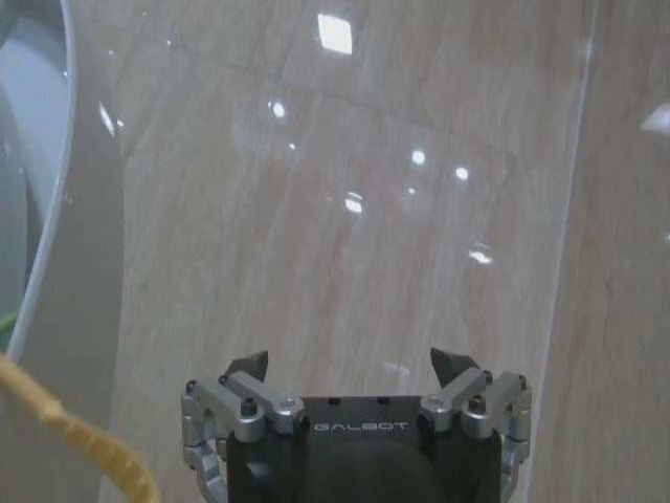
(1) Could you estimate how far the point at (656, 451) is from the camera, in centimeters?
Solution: 24.9 centimeters
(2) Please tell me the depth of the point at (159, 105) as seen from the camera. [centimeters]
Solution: 63.8 centimeters
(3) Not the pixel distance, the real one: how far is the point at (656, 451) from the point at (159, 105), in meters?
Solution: 0.769 meters
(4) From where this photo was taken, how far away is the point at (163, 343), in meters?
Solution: 0.541 meters
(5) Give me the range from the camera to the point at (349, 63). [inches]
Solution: 23.7 inches
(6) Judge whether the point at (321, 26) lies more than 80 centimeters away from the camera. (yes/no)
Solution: no
